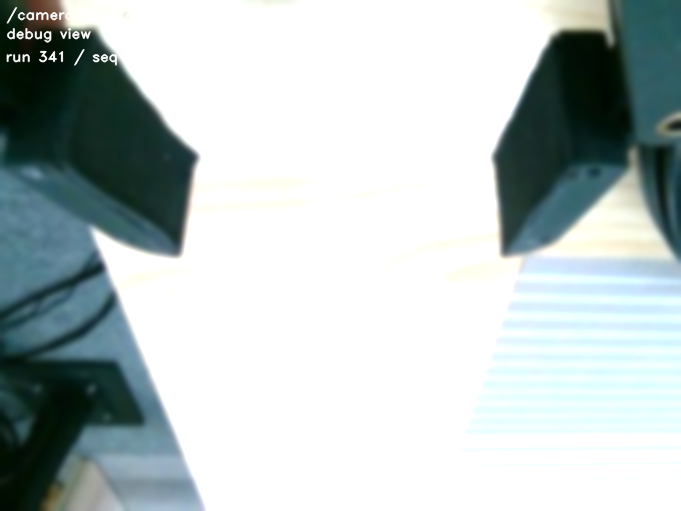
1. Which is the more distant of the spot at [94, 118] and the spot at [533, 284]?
the spot at [533, 284]
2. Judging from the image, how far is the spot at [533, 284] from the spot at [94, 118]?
18.9 centimeters
